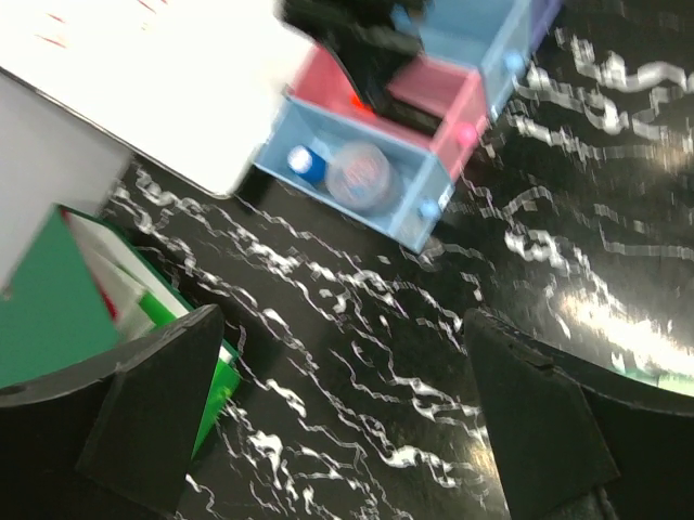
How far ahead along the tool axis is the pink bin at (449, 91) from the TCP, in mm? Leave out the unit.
287
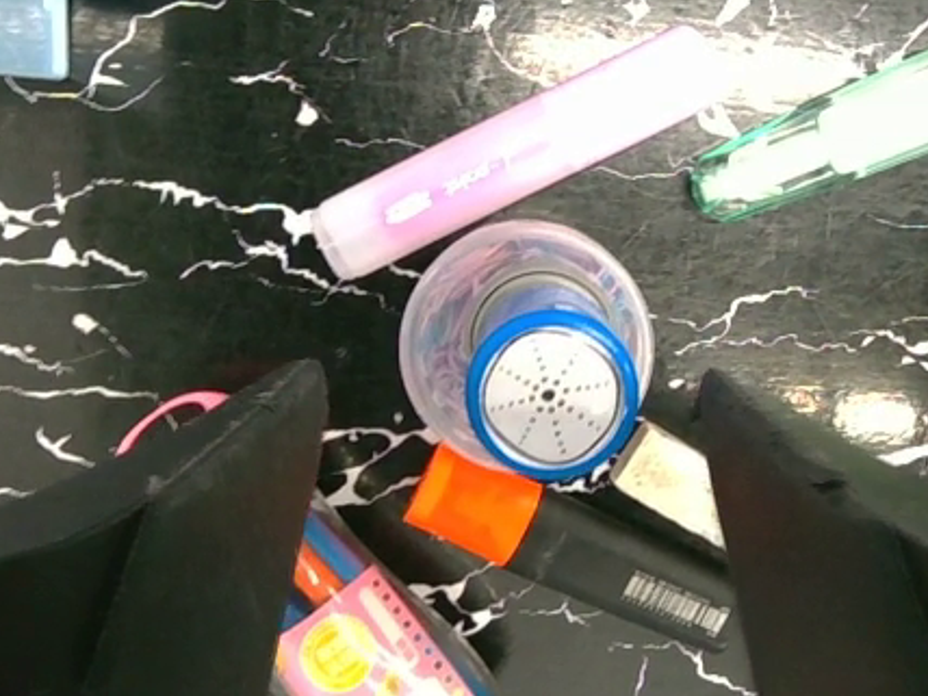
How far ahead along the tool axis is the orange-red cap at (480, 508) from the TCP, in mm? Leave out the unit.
25
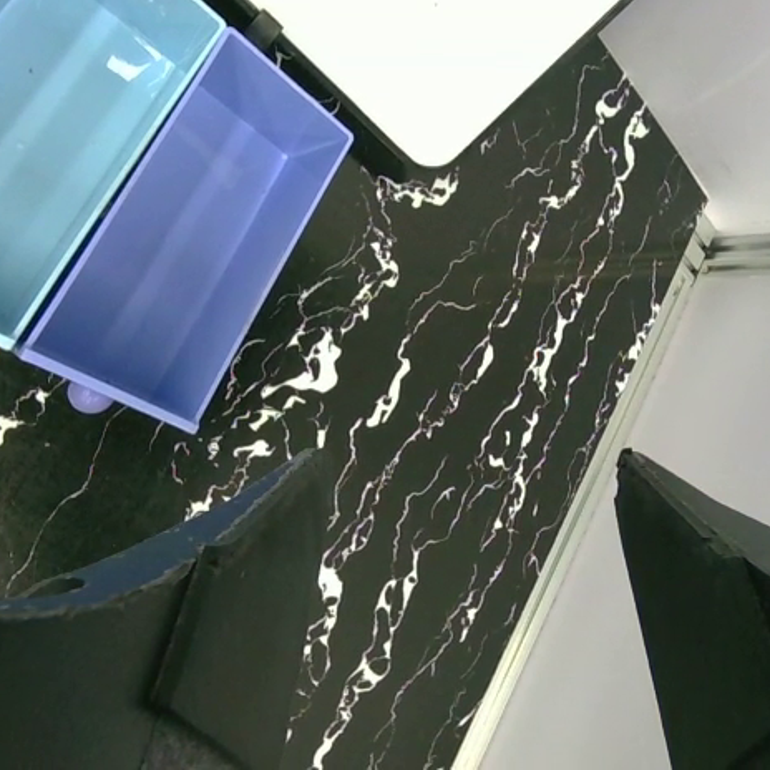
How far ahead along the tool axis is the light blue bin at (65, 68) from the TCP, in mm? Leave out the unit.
231
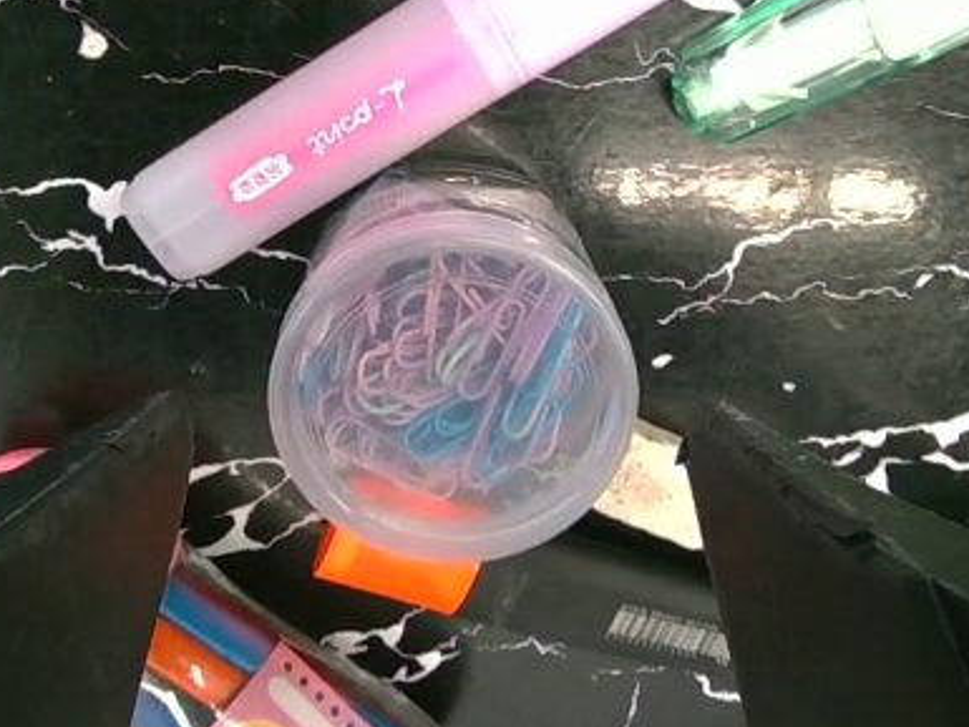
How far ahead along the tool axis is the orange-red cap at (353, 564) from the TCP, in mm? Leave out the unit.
11
